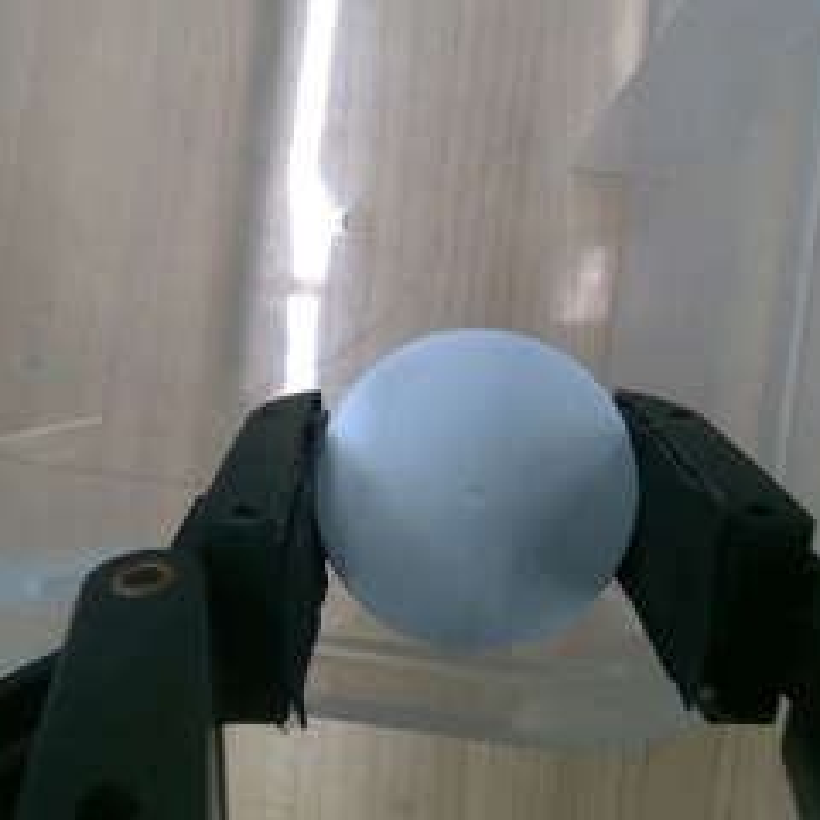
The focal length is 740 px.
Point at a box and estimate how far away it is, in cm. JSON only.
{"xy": [59, 227], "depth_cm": 19.1}
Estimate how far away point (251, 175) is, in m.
0.188
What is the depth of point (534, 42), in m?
0.183
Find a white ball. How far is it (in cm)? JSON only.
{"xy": [476, 486], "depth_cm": 8.5}
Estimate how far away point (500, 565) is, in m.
0.085
